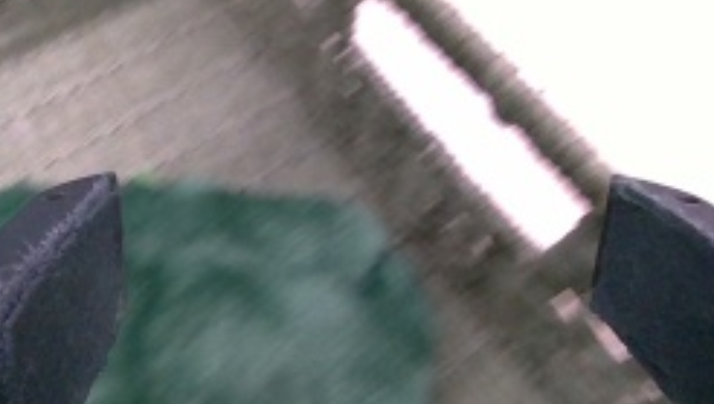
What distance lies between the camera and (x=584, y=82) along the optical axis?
0.915 ft

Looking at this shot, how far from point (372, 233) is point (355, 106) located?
0.05 m

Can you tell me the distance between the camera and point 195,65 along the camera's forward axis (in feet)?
0.86

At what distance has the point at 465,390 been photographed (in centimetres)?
21.9

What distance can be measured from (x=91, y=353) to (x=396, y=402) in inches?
3.97

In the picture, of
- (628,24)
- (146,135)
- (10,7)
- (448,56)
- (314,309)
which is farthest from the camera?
(628,24)

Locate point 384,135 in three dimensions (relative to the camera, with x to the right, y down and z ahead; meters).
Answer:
(0.008, -0.022, 0.206)

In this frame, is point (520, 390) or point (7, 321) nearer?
point (7, 321)

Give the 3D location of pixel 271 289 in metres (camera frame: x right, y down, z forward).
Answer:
(-0.022, 0.022, 0.162)

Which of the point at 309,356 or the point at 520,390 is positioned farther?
the point at 520,390

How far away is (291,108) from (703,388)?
7.79 inches

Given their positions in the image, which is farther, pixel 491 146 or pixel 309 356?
pixel 491 146

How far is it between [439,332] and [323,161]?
0.256ft

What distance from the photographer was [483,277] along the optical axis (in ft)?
0.67

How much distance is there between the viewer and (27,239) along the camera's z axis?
7.2 centimetres

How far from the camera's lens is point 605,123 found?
271mm

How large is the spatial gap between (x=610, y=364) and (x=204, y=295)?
0.11 meters

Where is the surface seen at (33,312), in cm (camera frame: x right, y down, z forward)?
(-3.6, 1.2, 6.8)

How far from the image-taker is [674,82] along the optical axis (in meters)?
0.28

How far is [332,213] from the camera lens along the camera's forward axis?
0.18m

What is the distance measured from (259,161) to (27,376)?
0.18m

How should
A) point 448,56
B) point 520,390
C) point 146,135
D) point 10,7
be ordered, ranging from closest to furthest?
point 448,56
point 520,390
point 146,135
point 10,7

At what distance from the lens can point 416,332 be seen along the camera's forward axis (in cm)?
18.0
